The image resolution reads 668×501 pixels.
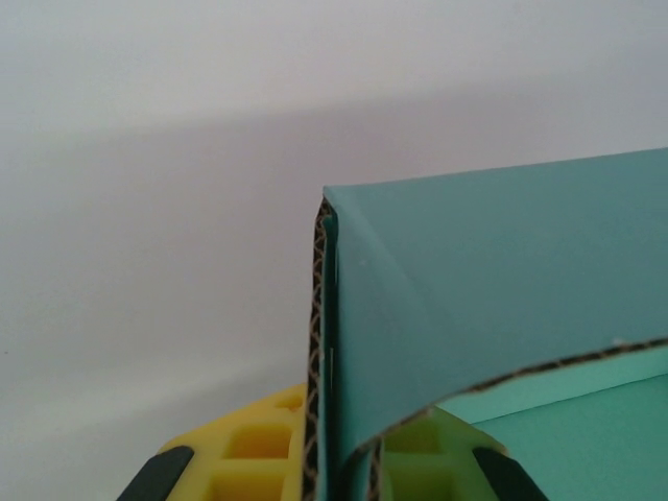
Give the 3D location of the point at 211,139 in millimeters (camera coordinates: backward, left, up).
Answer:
(-271, 79, 74)

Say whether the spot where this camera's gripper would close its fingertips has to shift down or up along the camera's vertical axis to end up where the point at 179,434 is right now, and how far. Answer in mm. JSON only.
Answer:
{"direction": "down", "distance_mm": 64}

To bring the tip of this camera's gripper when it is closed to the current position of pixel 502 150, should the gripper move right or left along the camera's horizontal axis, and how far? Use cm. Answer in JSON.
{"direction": "right", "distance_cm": 13.3}

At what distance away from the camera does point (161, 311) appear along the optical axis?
232mm

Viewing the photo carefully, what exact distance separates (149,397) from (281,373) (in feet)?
0.234

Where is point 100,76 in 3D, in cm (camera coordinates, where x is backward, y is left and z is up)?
(-26.9, 15.3, 11.5)

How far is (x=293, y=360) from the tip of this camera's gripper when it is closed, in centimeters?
15.0

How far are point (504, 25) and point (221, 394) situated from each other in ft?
1.245

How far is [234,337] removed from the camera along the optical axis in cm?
23.6

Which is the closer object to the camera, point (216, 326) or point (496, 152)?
point (216, 326)

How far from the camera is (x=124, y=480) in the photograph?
204 millimetres

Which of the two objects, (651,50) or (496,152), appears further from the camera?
(651,50)

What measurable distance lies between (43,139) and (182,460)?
0.864 ft

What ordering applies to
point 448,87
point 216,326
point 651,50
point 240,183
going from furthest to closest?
point 651,50
point 448,87
point 240,183
point 216,326

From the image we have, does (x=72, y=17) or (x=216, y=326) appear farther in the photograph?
(x=72, y=17)

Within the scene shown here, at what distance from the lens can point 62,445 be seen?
0.204m

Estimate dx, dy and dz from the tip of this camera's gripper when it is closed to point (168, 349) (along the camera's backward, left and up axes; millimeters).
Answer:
(-134, 92, -20)

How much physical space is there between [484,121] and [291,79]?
6.09 inches

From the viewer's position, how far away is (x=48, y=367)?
0.213m

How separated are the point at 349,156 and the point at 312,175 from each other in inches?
1.25

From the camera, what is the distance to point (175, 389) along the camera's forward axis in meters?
0.222

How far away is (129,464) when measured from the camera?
207 mm

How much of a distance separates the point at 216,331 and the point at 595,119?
353mm

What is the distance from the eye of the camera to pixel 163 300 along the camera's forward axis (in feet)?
0.770

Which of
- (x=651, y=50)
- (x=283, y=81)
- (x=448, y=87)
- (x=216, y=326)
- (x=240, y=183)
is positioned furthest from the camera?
(x=651, y=50)

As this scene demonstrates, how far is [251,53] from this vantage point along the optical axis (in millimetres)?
299

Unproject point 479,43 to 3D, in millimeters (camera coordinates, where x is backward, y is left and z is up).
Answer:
(-349, -128, 178)
